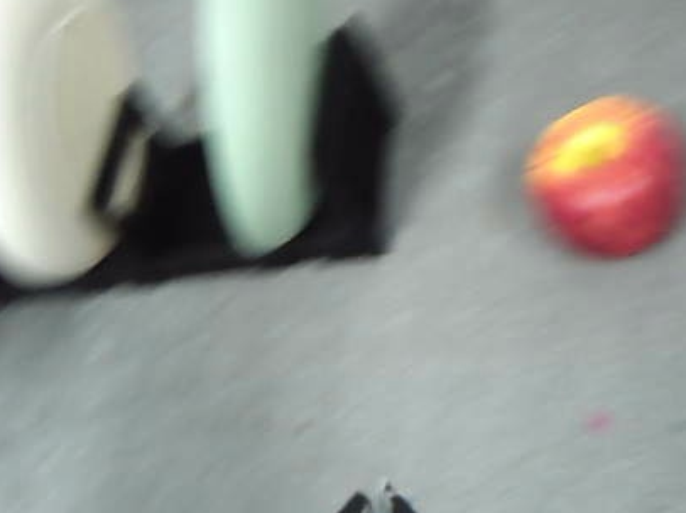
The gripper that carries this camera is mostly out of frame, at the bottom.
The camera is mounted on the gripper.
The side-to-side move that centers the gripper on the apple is 10.4 centimeters right.
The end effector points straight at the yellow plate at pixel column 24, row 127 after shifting 18.3 centimeters left and 4.3 centimeters up.
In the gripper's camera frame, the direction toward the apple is up.
